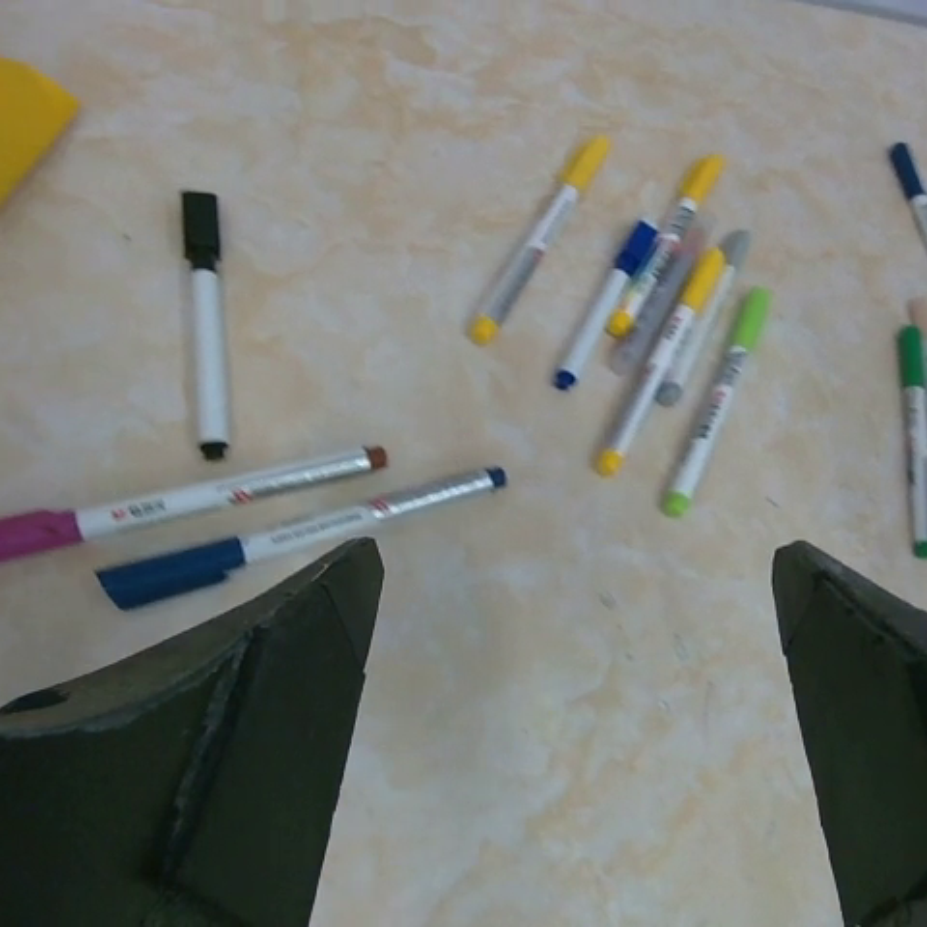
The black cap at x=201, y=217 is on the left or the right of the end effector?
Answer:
left
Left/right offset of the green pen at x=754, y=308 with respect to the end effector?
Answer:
right by 0.090m
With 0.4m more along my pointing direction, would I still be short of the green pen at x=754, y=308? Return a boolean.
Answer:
false
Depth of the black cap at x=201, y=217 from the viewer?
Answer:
roughly 0.278m
